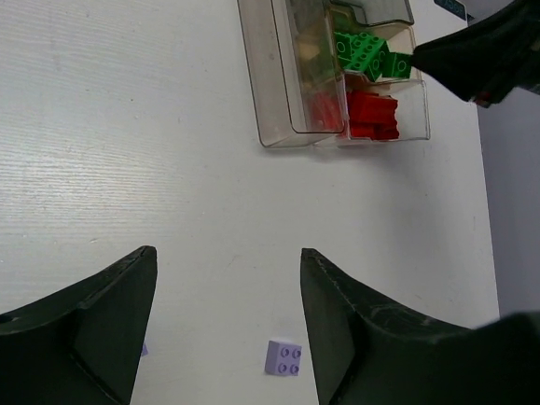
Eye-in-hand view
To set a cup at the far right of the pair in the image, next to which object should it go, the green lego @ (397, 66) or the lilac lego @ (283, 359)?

the green lego

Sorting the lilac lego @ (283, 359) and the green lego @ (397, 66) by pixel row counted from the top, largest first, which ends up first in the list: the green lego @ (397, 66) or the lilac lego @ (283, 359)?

the lilac lego

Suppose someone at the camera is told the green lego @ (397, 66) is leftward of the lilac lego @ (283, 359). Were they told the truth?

no

